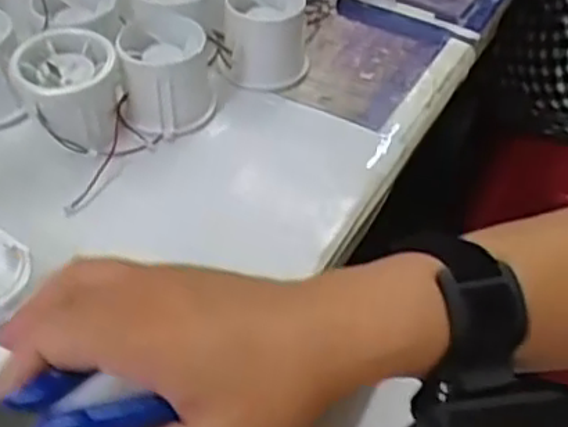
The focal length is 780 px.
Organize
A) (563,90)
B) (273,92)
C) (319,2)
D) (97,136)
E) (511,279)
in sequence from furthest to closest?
1. (563,90)
2. (319,2)
3. (273,92)
4. (97,136)
5. (511,279)

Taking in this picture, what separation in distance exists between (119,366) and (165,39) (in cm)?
25.4

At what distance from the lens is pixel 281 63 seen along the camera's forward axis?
491 mm

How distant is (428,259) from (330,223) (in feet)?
0.403

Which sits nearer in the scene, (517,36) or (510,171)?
(517,36)

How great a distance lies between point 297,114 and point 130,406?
0.824 feet

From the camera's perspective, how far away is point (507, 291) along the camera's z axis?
310 mm

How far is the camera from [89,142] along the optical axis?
1.452 feet

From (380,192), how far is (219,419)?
21.2 centimetres

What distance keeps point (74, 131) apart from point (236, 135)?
3.73 inches

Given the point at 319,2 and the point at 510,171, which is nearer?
the point at 319,2

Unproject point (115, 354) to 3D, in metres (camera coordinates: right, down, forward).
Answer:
(-0.059, 0.049, 0.278)

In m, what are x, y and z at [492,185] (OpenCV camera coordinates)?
(0.252, -0.035, 0.937)

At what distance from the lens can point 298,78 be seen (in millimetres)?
502

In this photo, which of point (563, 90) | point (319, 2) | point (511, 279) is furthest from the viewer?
point (563, 90)

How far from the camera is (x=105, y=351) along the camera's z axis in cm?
27.9

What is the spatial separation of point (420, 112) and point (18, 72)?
0.792ft

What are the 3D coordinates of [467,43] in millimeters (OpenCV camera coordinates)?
(130, -121, 549)

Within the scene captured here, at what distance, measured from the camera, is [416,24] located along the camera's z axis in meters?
0.558

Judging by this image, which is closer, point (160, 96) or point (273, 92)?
point (160, 96)

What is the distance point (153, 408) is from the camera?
0.283m

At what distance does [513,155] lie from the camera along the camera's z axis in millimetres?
907

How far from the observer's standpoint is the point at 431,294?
303mm
